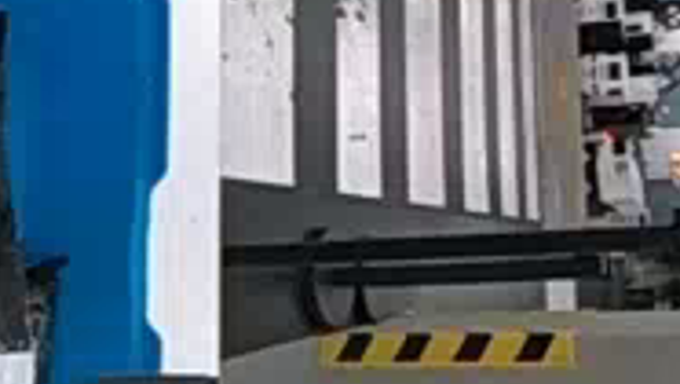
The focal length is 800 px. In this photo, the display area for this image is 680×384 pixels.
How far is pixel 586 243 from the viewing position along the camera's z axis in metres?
1.53

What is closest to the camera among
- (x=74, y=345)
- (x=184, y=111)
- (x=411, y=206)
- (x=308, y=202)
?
(x=74, y=345)

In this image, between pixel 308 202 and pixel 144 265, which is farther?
pixel 308 202

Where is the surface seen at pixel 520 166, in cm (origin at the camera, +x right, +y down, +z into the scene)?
(133.0, -18.4, 570.9)

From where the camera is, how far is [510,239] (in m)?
1.60

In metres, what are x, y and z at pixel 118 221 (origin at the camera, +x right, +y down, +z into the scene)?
(-0.115, 0.015, 0.461)

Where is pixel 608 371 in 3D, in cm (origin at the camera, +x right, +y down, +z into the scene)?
(76.3, 51.5, 218.9)

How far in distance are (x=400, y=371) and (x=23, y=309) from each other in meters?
2.12

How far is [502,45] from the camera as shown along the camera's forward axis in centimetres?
523.3

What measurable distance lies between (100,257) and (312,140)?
2.12 metres

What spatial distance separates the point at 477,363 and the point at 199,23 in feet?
6.17

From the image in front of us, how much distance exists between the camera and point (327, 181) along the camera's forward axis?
265.6 cm

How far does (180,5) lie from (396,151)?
8.754 ft

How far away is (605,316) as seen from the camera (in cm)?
267.8

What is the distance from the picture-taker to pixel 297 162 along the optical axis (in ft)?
8.14

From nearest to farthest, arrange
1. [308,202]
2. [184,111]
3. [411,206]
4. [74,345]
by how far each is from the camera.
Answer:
[74,345] → [184,111] → [308,202] → [411,206]

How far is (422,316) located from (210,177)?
2.24 meters

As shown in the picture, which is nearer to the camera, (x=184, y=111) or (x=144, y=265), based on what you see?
(x=144, y=265)

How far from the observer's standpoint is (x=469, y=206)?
431.5 cm

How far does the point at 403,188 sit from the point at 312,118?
849mm

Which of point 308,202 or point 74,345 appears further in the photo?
point 308,202

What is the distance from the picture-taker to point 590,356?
2213 millimetres

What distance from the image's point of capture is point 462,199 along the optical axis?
4156mm
